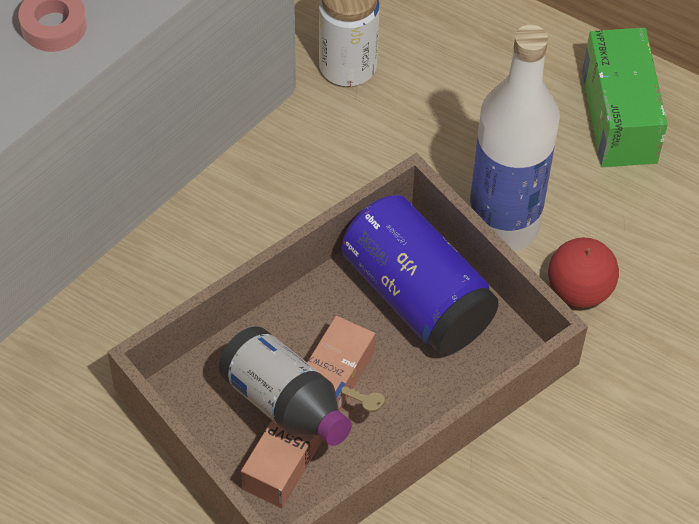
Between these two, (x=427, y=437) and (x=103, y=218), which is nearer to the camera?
(x=427, y=437)

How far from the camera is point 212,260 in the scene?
193.4cm

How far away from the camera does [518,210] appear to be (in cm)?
188.1

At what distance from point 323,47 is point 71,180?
358 mm

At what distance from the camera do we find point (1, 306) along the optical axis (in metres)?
1.835

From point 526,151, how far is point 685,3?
43.6cm

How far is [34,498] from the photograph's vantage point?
178.8 cm

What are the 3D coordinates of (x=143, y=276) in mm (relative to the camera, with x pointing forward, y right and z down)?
(1922, -210, 14)

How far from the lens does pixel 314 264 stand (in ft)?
6.295

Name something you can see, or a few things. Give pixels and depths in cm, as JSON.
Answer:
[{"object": "box", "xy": [295, 453], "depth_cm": 176.9}]

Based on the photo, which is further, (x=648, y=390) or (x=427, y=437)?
(x=648, y=390)

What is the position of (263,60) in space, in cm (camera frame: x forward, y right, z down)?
(194.9, -8.9, -20.9)

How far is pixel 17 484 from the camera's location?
1.795m

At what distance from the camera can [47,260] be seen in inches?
72.90

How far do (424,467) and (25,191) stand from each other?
45.6cm

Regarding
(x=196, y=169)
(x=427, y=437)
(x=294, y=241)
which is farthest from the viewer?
(x=196, y=169)

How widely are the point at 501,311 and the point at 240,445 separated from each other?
300 millimetres

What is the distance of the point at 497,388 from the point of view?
177.2 centimetres
